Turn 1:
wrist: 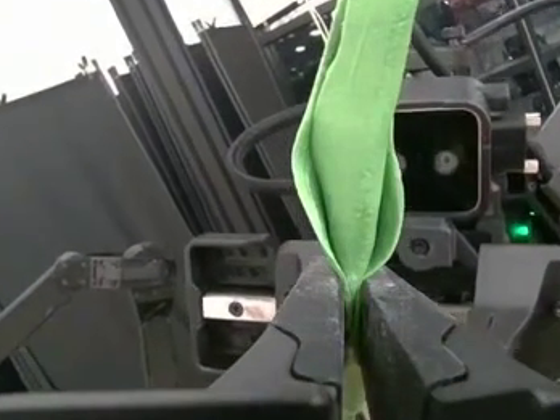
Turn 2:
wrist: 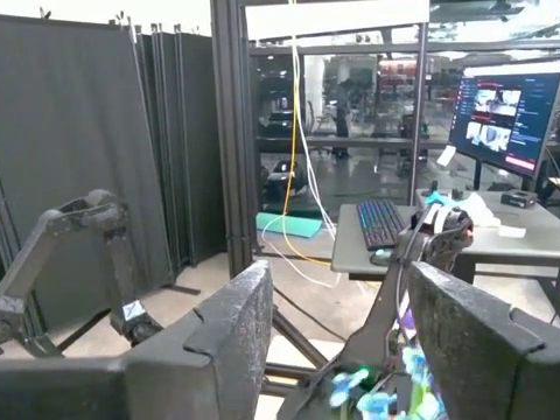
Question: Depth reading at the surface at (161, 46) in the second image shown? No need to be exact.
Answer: about 8 feet

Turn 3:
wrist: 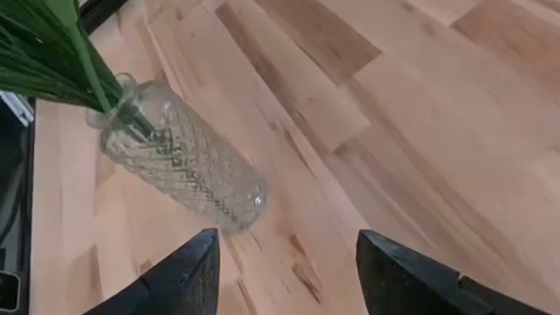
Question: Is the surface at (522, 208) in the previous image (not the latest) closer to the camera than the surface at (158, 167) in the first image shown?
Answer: yes

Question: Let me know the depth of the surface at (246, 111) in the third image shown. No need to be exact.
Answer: about 1 foot

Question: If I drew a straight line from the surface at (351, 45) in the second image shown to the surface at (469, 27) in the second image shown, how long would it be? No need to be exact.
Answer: about 3 feet

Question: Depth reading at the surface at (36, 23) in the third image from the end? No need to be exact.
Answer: about 8 feet

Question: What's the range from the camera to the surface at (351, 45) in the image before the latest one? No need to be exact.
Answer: about 11 feet

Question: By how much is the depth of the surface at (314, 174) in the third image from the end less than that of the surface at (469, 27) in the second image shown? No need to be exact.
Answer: 10 feet

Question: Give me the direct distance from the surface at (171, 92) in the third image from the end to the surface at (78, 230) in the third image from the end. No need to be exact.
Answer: about 6 feet

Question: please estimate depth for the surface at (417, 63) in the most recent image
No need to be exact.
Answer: about 1 foot

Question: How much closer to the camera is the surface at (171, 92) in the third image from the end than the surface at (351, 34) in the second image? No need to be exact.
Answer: 10 feet

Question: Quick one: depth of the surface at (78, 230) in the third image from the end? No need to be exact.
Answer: about 7 feet

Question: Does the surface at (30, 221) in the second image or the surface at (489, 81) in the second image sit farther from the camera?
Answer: the surface at (30, 221) in the second image

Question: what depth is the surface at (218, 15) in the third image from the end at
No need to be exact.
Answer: about 11 feet

